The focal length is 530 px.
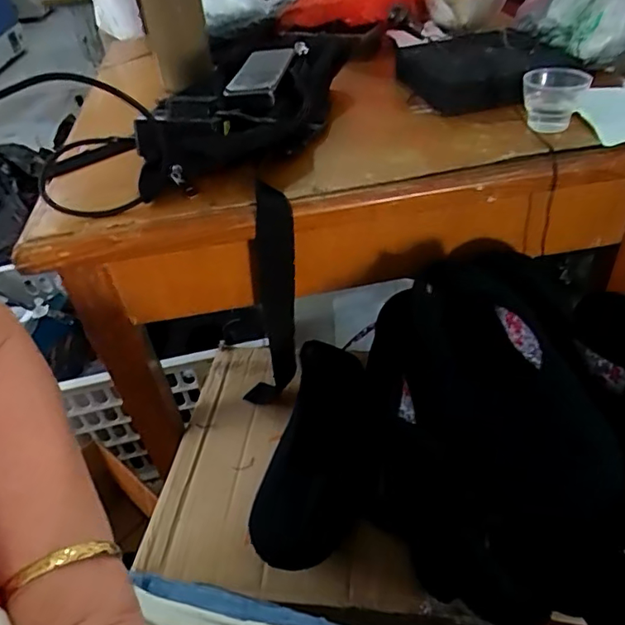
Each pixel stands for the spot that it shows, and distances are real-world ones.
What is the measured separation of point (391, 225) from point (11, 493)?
0.343 m

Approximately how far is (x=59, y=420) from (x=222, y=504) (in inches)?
10.76

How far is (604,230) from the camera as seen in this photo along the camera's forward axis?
0.534 m

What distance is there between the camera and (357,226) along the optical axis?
0.454 meters

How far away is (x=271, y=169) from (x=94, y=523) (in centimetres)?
31.3

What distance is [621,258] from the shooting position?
1.823 ft

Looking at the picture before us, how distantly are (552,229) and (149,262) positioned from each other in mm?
382

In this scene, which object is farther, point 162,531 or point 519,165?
point 162,531

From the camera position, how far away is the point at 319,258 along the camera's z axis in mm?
500

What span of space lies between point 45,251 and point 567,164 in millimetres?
447

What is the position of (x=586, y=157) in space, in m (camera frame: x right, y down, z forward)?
(0.239, -0.135, 0.464)

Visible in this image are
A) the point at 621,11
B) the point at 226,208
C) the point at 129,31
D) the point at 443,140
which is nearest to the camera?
the point at 226,208

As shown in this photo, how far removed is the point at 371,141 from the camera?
52.2 centimetres

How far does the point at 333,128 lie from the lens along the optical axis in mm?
531

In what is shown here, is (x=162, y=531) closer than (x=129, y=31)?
Yes

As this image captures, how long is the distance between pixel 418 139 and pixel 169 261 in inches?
10.26

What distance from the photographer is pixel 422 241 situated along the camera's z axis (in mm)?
504

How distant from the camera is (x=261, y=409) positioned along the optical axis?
638mm

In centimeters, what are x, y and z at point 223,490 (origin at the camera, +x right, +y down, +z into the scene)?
(-9.4, 18.9, 56.5)

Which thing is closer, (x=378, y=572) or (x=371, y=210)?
(x=371, y=210)

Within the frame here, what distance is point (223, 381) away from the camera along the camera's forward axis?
68.5 cm

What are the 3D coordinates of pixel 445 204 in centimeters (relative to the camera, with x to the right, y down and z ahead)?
(11.5, -9.4, 46.2)

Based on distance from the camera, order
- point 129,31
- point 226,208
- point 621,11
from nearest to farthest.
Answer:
point 226,208 < point 621,11 < point 129,31
